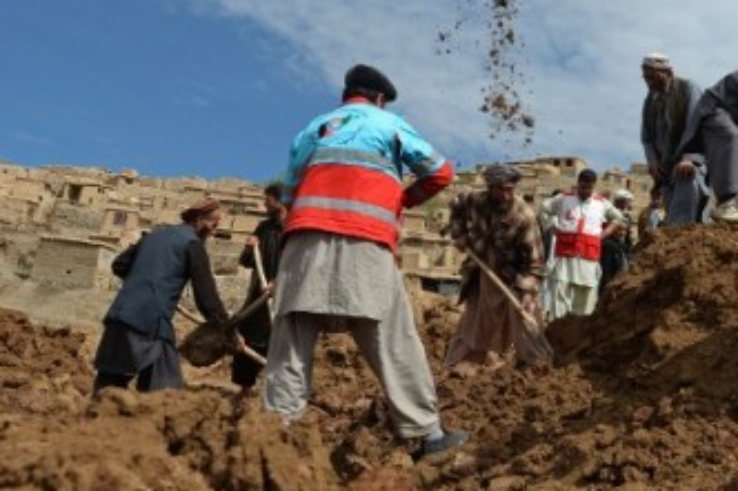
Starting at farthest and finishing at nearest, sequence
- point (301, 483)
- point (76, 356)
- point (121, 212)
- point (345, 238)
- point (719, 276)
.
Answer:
point (121, 212), point (76, 356), point (719, 276), point (345, 238), point (301, 483)

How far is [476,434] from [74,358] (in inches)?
228

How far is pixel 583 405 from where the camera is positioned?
5304 millimetres

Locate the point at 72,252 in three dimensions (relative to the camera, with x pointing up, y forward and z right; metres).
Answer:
(-0.11, 24.22, -6.01)

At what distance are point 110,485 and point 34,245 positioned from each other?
2622 centimetres

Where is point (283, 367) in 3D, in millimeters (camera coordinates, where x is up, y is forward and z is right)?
(-477, 4649, -332)

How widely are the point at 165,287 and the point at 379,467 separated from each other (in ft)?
7.54

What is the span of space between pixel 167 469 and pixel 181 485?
7 cm

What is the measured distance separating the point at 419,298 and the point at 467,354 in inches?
420

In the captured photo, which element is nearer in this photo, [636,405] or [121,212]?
[636,405]

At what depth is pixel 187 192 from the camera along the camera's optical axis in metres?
50.6

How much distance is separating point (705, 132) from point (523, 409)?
3153 millimetres

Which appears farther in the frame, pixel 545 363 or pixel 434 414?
pixel 545 363

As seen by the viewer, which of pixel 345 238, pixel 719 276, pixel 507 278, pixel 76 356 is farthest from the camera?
pixel 76 356

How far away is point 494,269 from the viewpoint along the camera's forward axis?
26.0ft

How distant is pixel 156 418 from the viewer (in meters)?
3.65

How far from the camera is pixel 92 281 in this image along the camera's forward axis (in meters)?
23.7

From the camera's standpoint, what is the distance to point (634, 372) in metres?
5.36

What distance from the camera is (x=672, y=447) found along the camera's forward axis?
161 inches

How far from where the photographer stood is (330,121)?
15.8 feet

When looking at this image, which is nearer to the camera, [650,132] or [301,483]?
[301,483]

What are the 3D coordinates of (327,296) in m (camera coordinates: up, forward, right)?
(-0.20, 4.58, -0.16)

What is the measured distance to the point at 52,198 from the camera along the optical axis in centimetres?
4110
